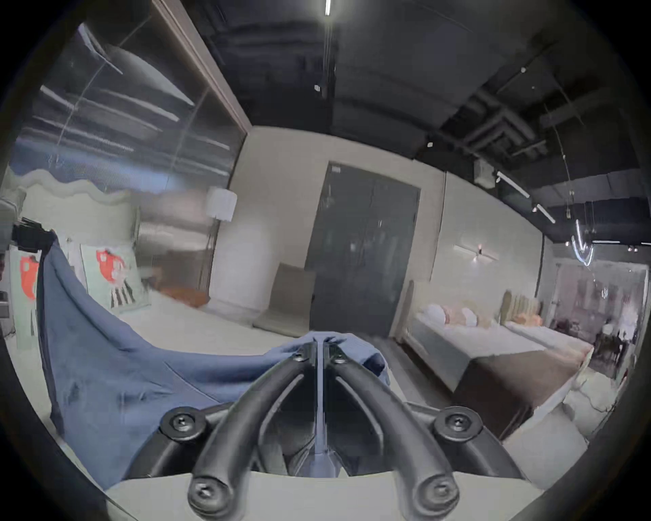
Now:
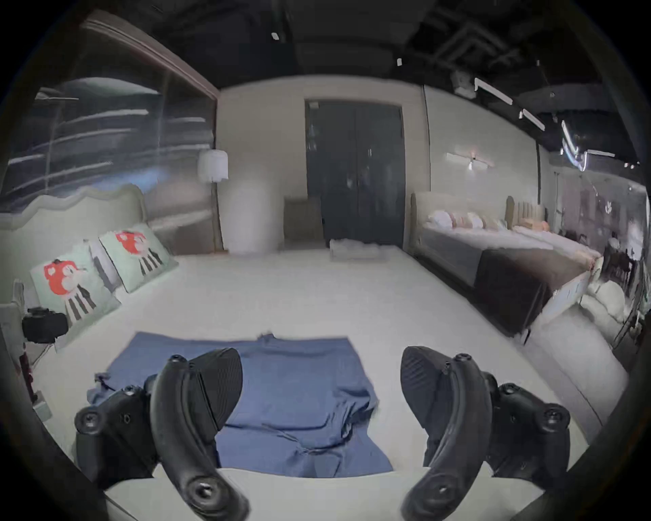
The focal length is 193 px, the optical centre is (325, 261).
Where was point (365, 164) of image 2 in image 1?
[371, 242]
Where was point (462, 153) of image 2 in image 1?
[469, 246]
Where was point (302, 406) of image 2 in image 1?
out of view
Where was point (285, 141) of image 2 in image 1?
[299, 198]
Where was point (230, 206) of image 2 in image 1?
[227, 246]
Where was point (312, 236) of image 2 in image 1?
[297, 311]
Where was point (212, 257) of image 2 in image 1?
[186, 307]
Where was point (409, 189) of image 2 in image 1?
[409, 275]
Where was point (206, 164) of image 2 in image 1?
[214, 201]
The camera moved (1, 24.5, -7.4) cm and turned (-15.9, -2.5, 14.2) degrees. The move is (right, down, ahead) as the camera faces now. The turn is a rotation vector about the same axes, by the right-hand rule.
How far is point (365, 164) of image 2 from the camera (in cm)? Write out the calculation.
Match in image 1: (371, 242)
Lens distortion: too large to triangulate
Depth: about 249.2 cm
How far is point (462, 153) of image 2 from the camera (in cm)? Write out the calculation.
Match in image 1: (469, 246)
Lens distortion: too large to triangulate
Depth: about 237.1 cm
